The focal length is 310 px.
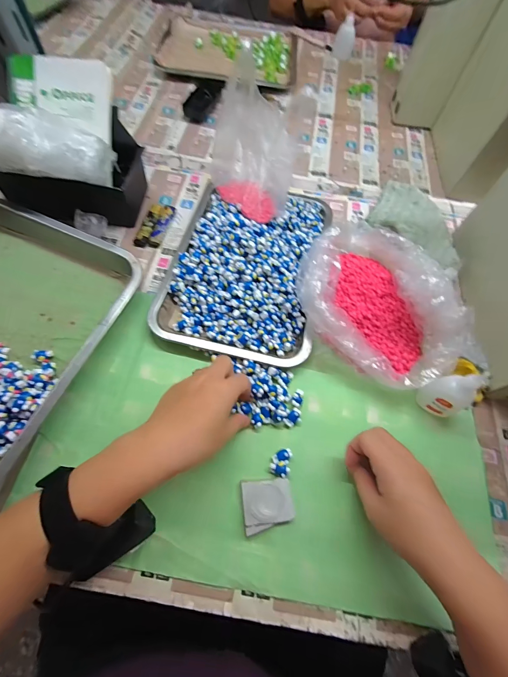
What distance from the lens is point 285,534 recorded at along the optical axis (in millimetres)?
306

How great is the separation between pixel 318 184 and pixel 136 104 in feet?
1.343

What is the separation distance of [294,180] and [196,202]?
183 millimetres

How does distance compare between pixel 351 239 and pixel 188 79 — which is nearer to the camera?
pixel 351 239

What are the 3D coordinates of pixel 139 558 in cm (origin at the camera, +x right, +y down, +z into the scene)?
(-10.9, 21.0, 29.4)

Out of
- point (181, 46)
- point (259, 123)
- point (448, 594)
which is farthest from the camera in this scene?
point (181, 46)

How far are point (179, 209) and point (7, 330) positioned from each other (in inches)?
11.79

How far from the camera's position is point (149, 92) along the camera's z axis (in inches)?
25.34

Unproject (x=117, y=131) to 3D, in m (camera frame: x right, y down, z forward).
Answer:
(-0.201, -0.305, 0.452)

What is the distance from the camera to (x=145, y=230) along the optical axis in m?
0.465

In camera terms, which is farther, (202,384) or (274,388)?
(274,388)

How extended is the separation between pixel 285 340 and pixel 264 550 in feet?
0.746

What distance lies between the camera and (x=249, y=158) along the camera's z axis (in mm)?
448

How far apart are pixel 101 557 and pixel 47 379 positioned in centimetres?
19.7

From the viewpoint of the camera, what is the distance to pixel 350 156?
1.974 feet

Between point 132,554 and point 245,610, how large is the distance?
0.116m

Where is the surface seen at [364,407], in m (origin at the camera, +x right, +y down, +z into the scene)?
(0.135, 0.084, 0.376)

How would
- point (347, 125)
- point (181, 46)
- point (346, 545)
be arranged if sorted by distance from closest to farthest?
point (346, 545) < point (347, 125) < point (181, 46)

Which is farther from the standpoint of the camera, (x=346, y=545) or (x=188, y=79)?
(x=188, y=79)

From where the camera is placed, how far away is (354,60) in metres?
0.762

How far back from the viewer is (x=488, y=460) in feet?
1.165

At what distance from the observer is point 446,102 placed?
1.969 ft

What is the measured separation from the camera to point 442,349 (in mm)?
365
